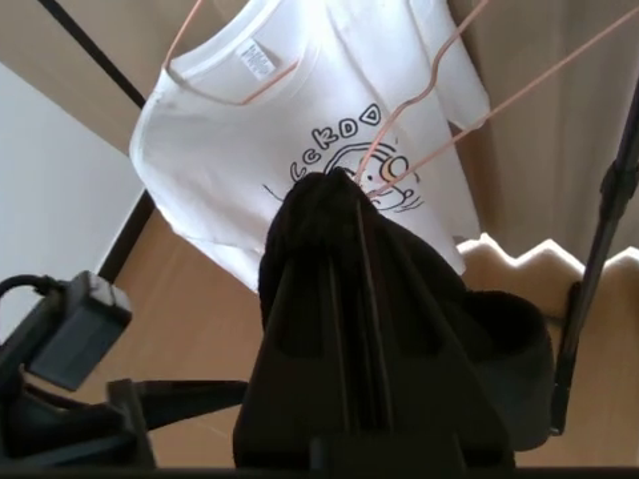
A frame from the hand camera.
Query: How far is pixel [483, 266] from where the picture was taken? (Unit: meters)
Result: 1.34 m.
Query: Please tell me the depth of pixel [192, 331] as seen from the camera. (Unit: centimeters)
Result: 163 cm.
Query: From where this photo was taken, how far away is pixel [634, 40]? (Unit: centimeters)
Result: 59 cm.
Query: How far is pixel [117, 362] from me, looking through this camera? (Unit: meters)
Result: 1.69 m.
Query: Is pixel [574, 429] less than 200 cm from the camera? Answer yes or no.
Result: Yes.
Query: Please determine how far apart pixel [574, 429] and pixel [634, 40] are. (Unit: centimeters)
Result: 89 cm.
